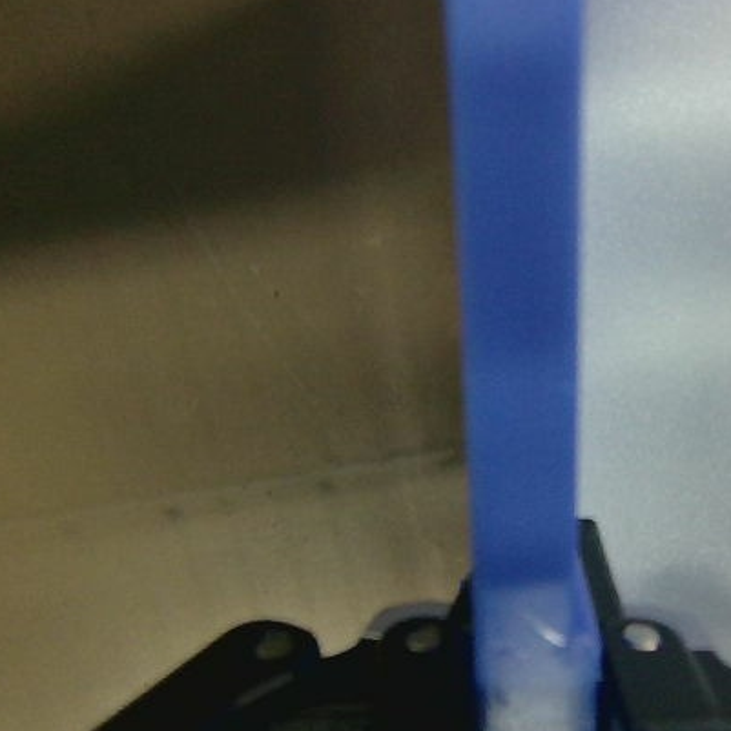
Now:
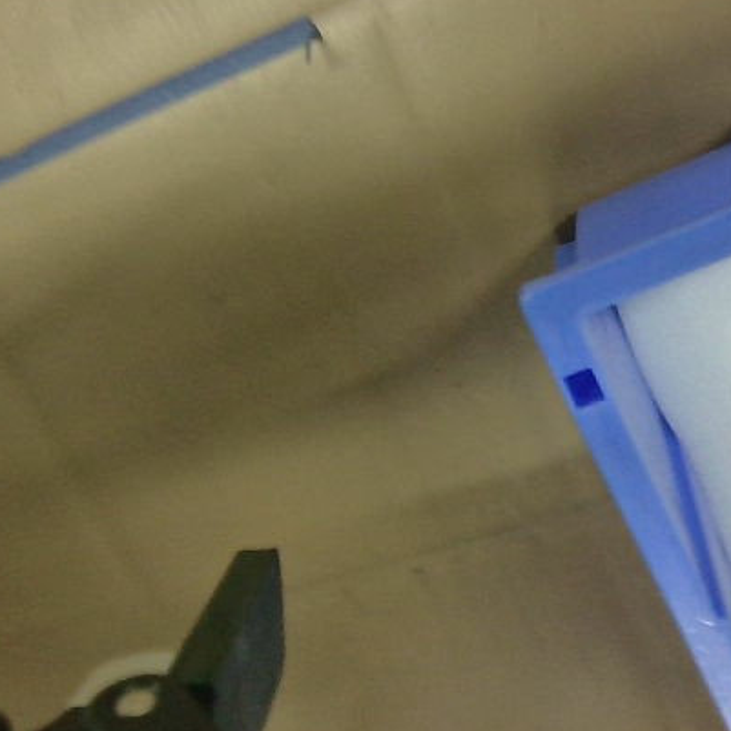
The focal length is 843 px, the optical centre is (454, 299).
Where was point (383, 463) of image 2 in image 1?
[156, 371]
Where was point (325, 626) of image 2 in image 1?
[42, 568]
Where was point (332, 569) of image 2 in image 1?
[63, 499]
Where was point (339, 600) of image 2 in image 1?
[67, 538]
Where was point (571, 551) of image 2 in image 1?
[379, 501]
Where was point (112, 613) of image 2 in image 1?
out of view
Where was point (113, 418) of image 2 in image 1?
out of view
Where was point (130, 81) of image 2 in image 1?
out of view
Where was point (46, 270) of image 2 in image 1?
out of view
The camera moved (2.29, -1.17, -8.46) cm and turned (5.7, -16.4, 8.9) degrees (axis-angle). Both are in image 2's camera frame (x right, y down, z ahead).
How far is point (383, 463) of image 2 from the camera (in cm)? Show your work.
In image 1: (156, 371)
Lens distortion: small
With the camera's turn undone = (156, 371) rotated by (-5.7, 16.4, -8.9) degrees = (426, 476)
Shift in x = 426 − 383 = 43 px
Pixels from centre = 426 − 454 = -28 px
Depth = (focal length × move right − pixels from centre × move ahead) / shift = (843 × 2.29 − (-28) × (-8.46)) / 43 = (1930.47 − 236.88) / 43 = 1693.59 / 43 = 39.4 cm
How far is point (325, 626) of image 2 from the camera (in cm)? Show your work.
In image 1: (42, 568)
Lens distortion: small
With the camera's turn undone = (42, 568) rotated by (-5.7, 16.4, -8.9) degrees = (349, 677)
Shift in y = 677 − 626 = 51 px
Pixels from centre = 677 − 299 = 378 px
Depth = (focal length × move down − pixels from centre × move ahead) / shift = (843 × (-1.17) − 378 × (-8.46)) / 51 = (-986.31 − (-3197.88)) / 51 = 2211.57 / 51 = 43.4 cm
